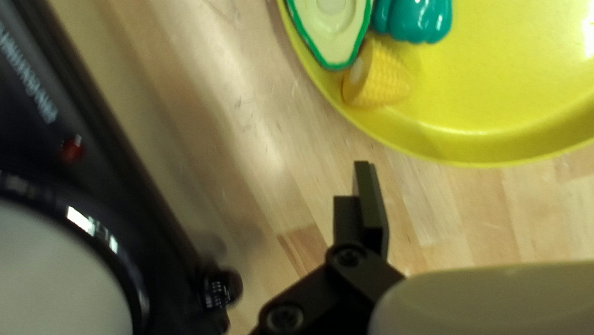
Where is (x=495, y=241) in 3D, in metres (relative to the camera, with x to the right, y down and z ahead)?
(0.154, 0.057, 0.313)

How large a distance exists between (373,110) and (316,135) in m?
0.05

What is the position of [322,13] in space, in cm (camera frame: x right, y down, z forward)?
(1.4, -8.5, 23.3)

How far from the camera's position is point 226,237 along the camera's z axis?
34.2 cm

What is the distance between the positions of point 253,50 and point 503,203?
0.21 metres

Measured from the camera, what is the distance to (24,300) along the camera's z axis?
19.9 cm

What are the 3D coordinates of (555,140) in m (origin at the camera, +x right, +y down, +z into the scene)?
(0.164, -0.017, 0.256)

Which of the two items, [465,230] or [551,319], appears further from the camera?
[465,230]

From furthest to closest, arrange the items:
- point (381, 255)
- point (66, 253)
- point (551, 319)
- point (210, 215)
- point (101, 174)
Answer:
1. point (210, 215)
2. point (101, 174)
3. point (66, 253)
4. point (381, 255)
5. point (551, 319)

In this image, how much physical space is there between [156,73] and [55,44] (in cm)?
6.1

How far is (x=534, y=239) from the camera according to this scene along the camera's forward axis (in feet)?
1.01

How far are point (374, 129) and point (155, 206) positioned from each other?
156mm

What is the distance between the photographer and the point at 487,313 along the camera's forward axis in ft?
0.22

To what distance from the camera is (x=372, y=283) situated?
93 mm

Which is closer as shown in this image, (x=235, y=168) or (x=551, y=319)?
(x=551, y=319)

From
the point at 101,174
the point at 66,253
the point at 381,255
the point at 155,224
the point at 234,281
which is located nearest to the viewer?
the point at 381,255

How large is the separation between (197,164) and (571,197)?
0.899 feet

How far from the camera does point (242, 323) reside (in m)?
0.39

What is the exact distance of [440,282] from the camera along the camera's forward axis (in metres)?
0.07

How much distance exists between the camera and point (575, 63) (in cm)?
24.5

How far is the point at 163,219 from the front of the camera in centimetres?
29.3

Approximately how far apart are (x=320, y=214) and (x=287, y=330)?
9.16 inches

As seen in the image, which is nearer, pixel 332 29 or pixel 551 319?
pixel 551 319
